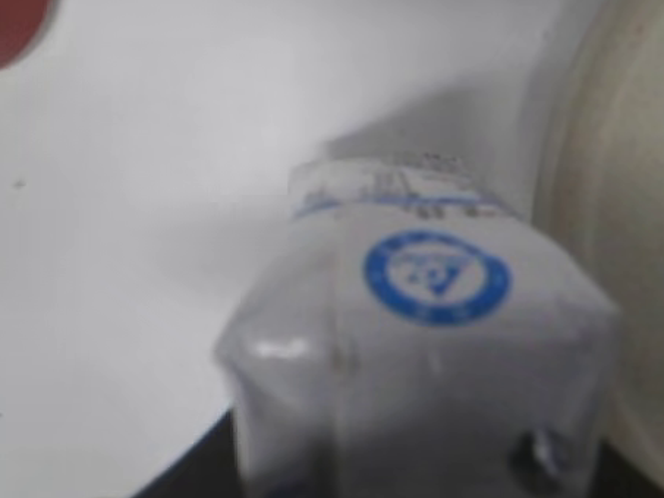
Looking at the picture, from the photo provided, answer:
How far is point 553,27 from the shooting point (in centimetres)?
17.3

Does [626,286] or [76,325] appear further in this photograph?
[76,325]

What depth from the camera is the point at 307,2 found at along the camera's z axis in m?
0.186

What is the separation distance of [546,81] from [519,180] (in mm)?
26

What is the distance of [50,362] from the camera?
0.709ft

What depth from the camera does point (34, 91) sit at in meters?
0.208

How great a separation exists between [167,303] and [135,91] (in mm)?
59

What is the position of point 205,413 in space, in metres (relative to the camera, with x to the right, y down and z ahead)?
(-0.035, 0.046, 0.208)

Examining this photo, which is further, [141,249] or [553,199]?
[141,249]

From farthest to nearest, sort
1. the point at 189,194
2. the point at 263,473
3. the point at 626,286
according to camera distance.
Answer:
the point at 189,194, the point at 626,286, the point at 263,473

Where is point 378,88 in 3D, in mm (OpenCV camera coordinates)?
(12, -42, 185)

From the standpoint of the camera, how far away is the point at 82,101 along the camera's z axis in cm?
20.5

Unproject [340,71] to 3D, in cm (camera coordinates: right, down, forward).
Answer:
(0.2, -4.7, 18.7)

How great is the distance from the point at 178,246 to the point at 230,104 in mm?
42

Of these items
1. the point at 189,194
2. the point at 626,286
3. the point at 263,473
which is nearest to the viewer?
the point at 263,473

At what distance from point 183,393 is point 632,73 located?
14.5cm

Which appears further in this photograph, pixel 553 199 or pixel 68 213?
pixel 68 213

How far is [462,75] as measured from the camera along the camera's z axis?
180 mm

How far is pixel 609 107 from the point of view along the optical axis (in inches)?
6.50

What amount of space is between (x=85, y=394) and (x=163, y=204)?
0.196 ft

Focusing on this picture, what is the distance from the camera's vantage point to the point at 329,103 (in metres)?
0.189

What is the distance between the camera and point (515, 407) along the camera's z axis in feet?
0.208

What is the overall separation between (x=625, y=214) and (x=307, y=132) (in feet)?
0.273
